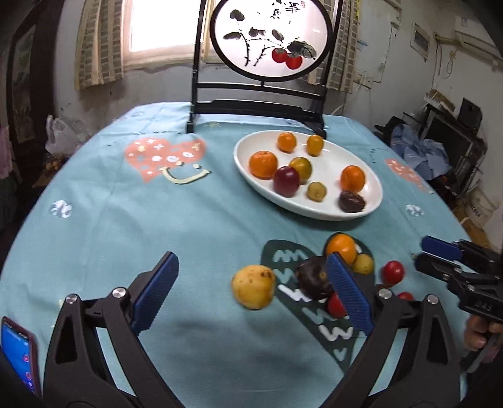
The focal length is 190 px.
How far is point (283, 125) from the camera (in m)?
0.51
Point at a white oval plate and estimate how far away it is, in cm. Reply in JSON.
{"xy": [371, 206], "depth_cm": 23.5}
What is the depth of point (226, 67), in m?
0.87
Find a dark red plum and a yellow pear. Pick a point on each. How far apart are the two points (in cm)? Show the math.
Dark red plum: at (286, 181), depth ≈ 24.5 cm
Yellow pear: at (253, 286), depth ≈ 14.0 cm
Difference across the image ≈ 10.1 cm
Depth difference = 24.5 − 14.0 = 10.5 cm
Straight-line distance = √(difference across the image² + depth difference²) = √(10.1² + 10.5²) = 14.6 cm
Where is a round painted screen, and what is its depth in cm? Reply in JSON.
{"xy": [270, 36], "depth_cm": 34.0}
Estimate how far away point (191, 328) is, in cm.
12.8
